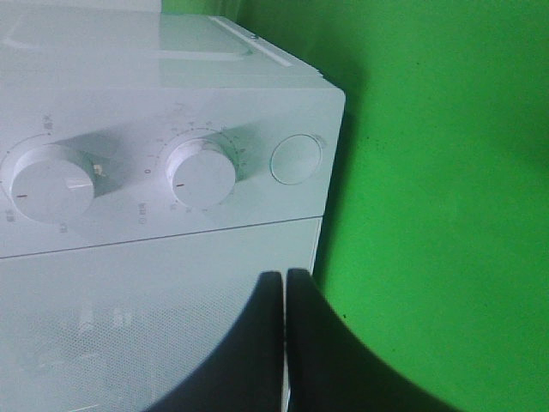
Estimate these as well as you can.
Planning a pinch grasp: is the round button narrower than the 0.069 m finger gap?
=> Yes.
